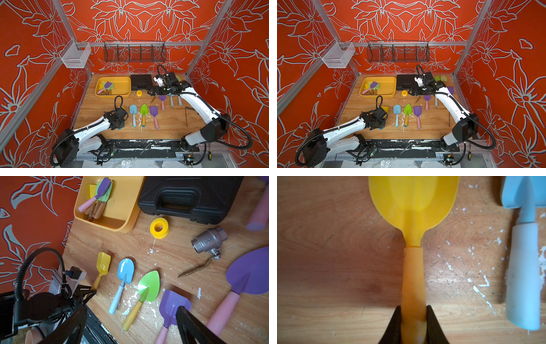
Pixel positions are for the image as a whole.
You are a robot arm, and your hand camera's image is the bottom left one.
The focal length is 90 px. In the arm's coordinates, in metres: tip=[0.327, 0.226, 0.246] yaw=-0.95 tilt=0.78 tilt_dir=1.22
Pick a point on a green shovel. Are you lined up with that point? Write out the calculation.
Green shovel: at (148, 286)
Where the gripper would land if lowered vertically: (168, 286)
Gap right in the picture ≈ -0.063 m
Gap up in the picture ≈ -0.004 m
Picture right, in the arm's axes = (cos(yaw), sin(yaw)) = (cos(-0.95), sin(-0.95)) = (0.582, -0.813)
Picture up, in the arm's axes = (-sin(yaw), cos(yaw)) = (0.813, 0.582)
Move = gap right × picture right + gap up × picture up = -0.063 × (0.582, -0.813) + (-0.004) × (0.813, 0.582) = (-0.040, 0.049) m
New position = tip + move = (0.327, 0.226) + (-0.040, 0.049) = (0.287, 0.275) m
Length of the move = √((-0.040)² + 0.049²) = 0.063 m
Lined up (within 0.02 m)? 0.063 ≥ 0.02, so no
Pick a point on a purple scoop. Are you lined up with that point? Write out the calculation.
Purple scoop: at (168, 302)
Where the gripper would land if lowered vertically: (168, 286)
Gap right in the picture ≈ 0.000 m
Gap up in the picture ≈ -0.042 m
Picture right, in the arm's axes = (cos(yaw), sin(yaw)) = (cos(-0.95), sin(-0.95)) = (0.582, -0.813)
Picture up, in the arm's axes = (-sin(yaw), cos(yaw)) = (0.813, 0.582)
Move = gap right × picture right + gap up × picture up = 0.000 × (0.582, -0.813) + (-0.042) × (0.813, 0.582) = (-0.034, -0.024) m
New position = tip + move = (0.327, 0.226) + (-0.034, -0.024) = (0.293, 0.202) m
Length of the move = √((-0.034)² + (-0.024)²) = 0.042 m
Lined up (within 0.02 m)? 0.042 ≥ 0.02, so no
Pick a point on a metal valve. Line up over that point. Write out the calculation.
Metal valve: at (208, 241)
Where the gripper would land if lowered vertically: (168, 286)
Gap right in the picture ≈ 0.101 m
Gap up in the picture ≈ 0.106 m
Picture right, in the arm's axes = (cos(yaw), sin(yaw)) = (cos(-0.95), sin(-0.95)) = (0.582, -0.813)
Picture up, in the arm's axes = (-sin(yaw), cos(yaw)) = (0.813, 0.582)
Move = gap right × picture right + gap up × picture up = 0.101 × (0.582, -0.813) + 0.106 × (0.813, 0.582) = (0.145, -0.020) m
New position = tip + move = (0.327, 0.226) + (0.145, -0.020) = (0.472, 0.206) m
Length of the move = √(0.145² + (-0.020)²) = 0.146 m
Lined up already (within 0.02 m)? 0.146 ≥ 0.02, so no
